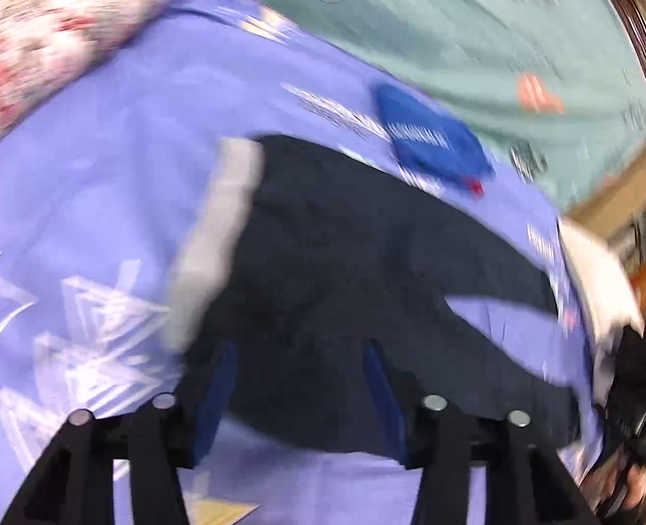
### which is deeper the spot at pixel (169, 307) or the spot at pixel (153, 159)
The spot at pixel (153, 159).

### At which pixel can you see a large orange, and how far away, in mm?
I don't see the large orange anywhere in the frame.

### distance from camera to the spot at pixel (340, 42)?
Around 504 mm.

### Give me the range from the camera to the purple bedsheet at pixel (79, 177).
Around 193 mm.

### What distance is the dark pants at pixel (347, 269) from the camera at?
Around 278 mm.

